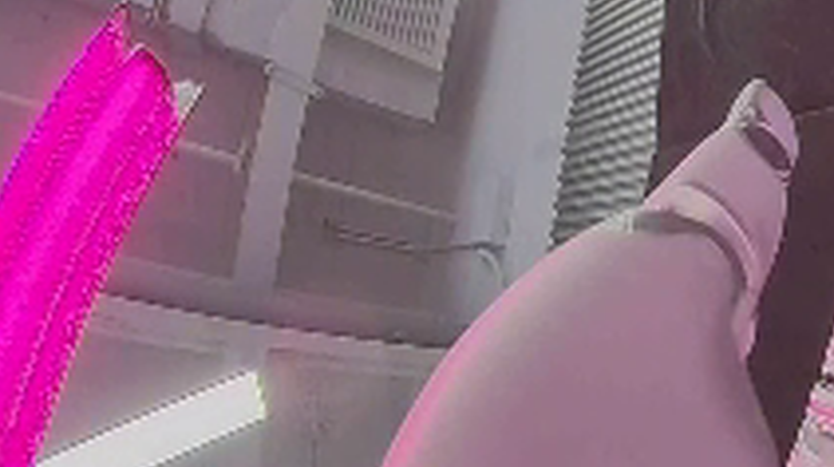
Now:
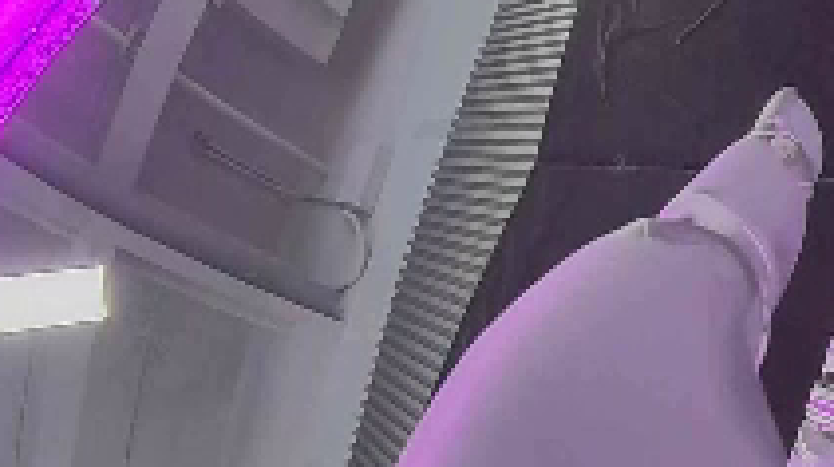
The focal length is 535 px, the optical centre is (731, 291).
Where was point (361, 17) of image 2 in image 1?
[457, 65]
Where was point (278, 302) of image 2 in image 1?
[430, 353]
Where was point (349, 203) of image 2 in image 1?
[482, 242]
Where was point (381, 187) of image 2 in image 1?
[509, 218]
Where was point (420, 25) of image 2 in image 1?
[515, 53]
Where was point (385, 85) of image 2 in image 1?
[493, 120]
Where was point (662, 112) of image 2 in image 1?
[779, 61]
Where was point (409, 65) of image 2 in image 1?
[512, 94]
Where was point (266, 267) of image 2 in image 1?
[412, 325]
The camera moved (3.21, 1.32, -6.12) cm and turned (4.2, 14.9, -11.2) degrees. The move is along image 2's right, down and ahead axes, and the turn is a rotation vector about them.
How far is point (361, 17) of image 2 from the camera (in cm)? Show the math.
Same point in image 1: (457, 65)
Lens distortion: too large to triangulate
Depth ≈ 175.5 cm
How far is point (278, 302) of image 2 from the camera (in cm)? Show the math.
Same point in image 1: (430, 353)
Lens distortion: too large to triangulate
Depth ≈ 147.7 cm
